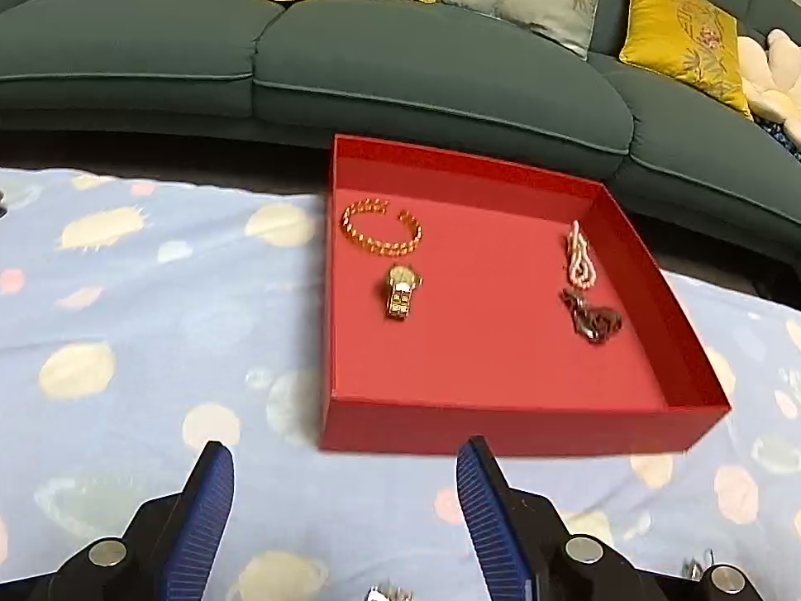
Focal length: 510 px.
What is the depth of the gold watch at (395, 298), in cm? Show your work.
True size: about 3.7 cm
Edge pixels: (387, 319), (408, 266)
Apparent size = sqrt((408 - 387)^2 + (319 - 266)^2) = 57 px
Depth = focal length * true size / apparent size = 510 * 3.7 / 57 = 33.1 cm
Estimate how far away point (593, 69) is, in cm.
91.0
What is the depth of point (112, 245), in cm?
32.9
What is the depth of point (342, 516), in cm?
22.9
